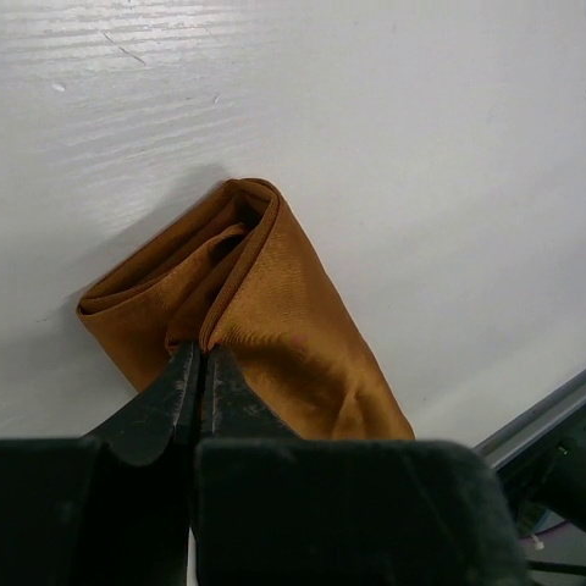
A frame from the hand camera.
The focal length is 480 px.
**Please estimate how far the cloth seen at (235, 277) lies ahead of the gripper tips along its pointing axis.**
1.9 cm or so.

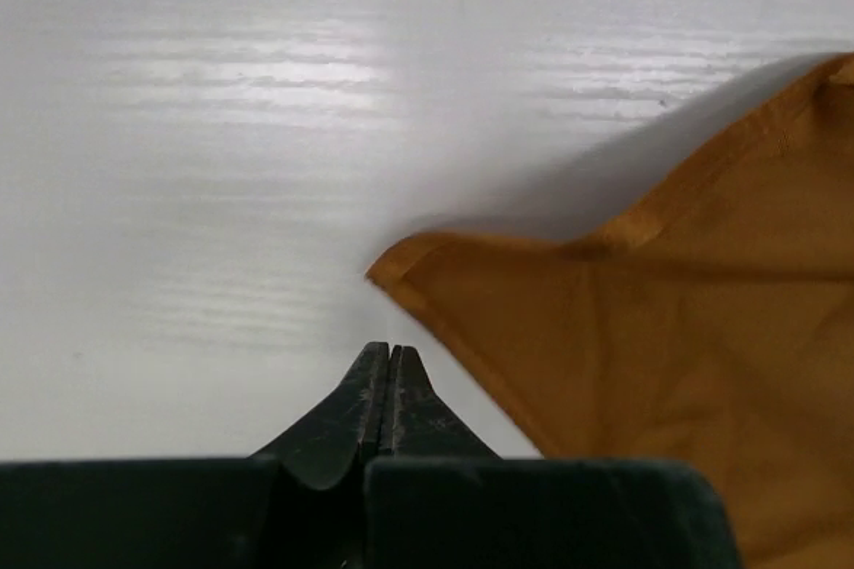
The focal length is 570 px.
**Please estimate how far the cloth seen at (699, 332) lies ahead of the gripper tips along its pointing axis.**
1.3 cm or so.

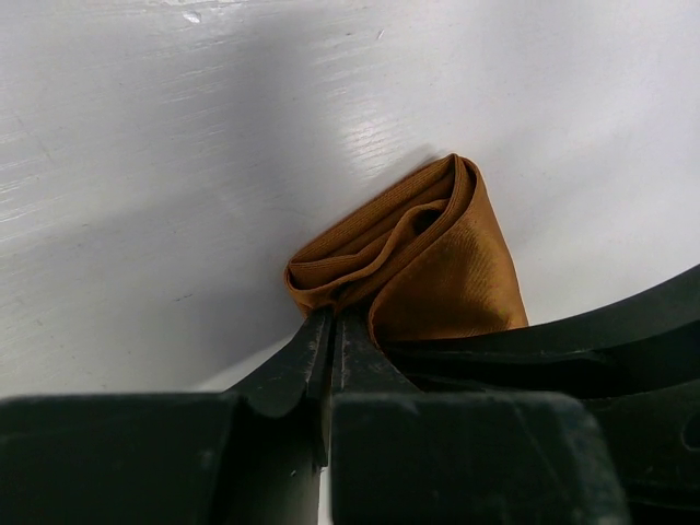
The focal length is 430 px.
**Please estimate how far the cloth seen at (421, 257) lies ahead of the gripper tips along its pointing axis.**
1.0 cm or so.

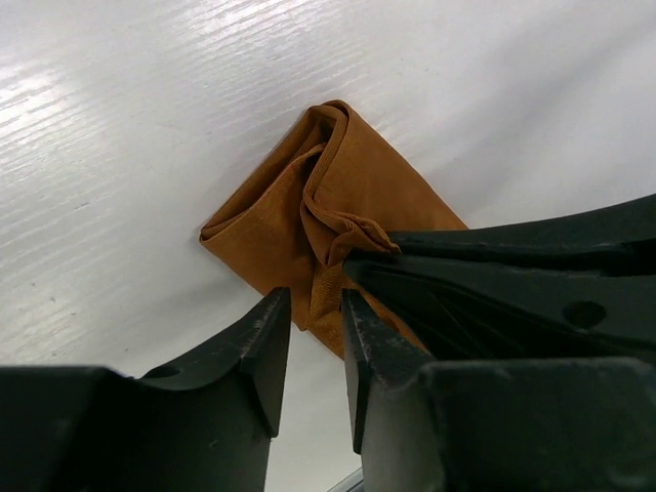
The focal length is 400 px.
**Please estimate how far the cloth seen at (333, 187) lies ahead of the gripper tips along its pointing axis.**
3.3 cm or so.

